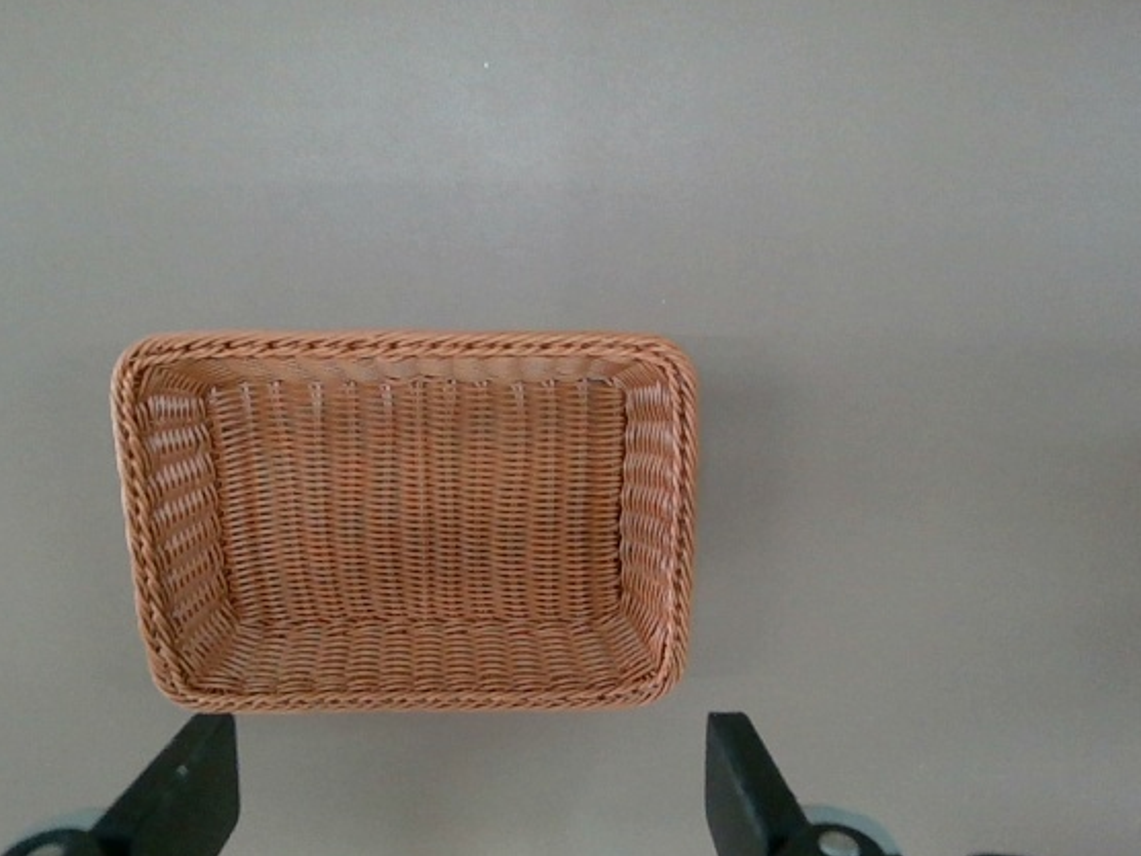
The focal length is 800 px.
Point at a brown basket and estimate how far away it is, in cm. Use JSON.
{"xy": [407, 518], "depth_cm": 54.2}
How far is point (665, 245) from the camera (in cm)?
51.0
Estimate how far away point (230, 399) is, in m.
0.518
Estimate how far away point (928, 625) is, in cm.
57.6
